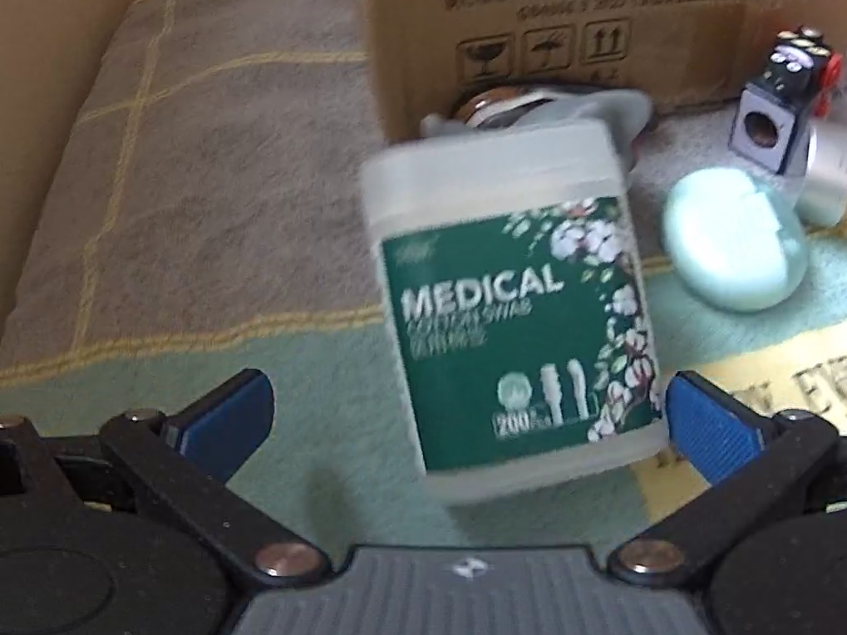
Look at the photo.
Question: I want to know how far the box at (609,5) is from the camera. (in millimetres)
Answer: The distance between the lens and the box at (609,5) is 213 millimetres.

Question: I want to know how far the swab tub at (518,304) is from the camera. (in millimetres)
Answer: The distance between the lens and the swab tub at (518,304) is 135 millimetres.

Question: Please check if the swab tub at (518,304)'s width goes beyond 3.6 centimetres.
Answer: Yes

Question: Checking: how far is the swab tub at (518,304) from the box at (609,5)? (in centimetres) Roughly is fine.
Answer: The vector from the swab tub at (518,304) to the box at (609,5) has a length of 13 centimetres.

